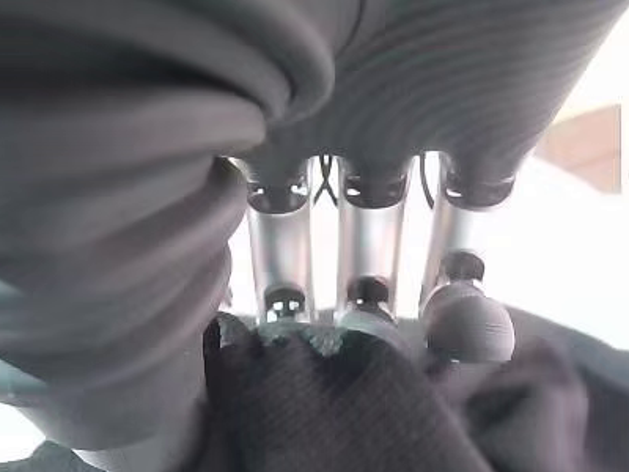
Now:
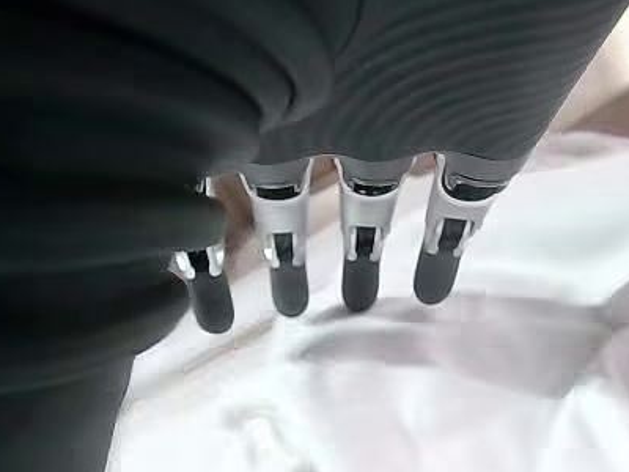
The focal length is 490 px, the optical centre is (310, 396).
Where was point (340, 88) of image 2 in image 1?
on the gripper
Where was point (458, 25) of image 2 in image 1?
on the gripper
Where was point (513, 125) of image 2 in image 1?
on the gripper
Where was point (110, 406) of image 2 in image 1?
on the gripper
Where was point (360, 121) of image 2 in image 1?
on the gripper
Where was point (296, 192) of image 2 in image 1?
on the gripper
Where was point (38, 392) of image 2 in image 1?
on the gripper
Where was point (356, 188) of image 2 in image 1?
on the gripper
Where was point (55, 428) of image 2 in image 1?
on the gripper
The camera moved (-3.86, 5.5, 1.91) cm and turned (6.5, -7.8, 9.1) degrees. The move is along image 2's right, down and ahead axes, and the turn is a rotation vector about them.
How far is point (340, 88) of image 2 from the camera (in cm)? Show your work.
In image 1: it moves with the camera, so can't triangulate
Estimated depth ~ 8.0 cm
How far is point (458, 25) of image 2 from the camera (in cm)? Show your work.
In image 1: it moves with the camera, so can't triangulate
Estimated depth ~ 6.7 cm
